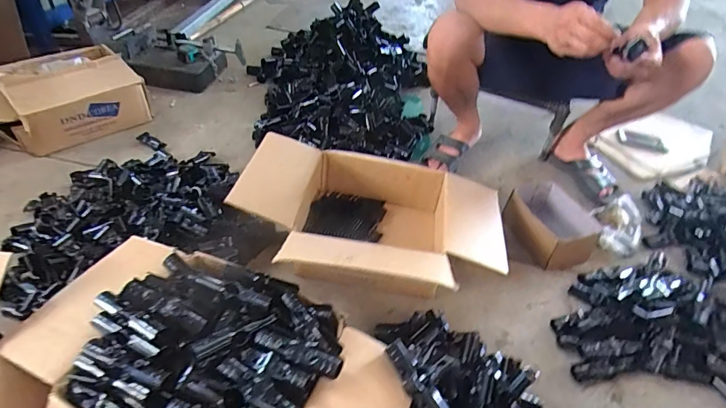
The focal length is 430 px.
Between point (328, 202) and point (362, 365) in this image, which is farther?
point (328, 202)

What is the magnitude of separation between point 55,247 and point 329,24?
1.12 m

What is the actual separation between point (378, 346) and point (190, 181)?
61.7 cm

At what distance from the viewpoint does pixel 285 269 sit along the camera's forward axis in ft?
2.96

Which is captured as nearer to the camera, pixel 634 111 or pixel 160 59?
pixel 634 111

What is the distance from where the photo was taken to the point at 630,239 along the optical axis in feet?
3.65

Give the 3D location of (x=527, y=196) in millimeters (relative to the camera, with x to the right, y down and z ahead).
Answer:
(440, -21, 1157)

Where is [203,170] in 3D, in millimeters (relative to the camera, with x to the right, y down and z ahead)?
(-398, -83, 1081)

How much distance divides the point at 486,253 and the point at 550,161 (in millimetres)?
609

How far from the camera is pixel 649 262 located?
41.60 inches

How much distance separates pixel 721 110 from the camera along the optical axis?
189.9 centimetres

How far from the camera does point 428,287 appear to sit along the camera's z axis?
91.0 centimetres

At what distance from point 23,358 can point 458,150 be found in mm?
1088

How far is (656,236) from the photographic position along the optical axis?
3.809 ft

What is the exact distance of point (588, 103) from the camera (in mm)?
1213

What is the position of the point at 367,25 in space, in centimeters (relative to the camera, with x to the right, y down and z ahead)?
(1.8, -65.2, 158.7)

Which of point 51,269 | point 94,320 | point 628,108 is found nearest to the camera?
point 94,320

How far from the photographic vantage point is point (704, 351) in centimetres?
85.8

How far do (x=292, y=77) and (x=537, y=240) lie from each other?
3.168 feet

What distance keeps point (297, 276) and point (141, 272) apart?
0.31 metres

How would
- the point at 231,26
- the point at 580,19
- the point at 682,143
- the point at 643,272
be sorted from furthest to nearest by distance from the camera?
the point at 231,26, the point at 682,143, the point at 643,272, the point at 580,19

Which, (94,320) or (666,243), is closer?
(94,320)

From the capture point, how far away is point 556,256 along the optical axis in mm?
1034
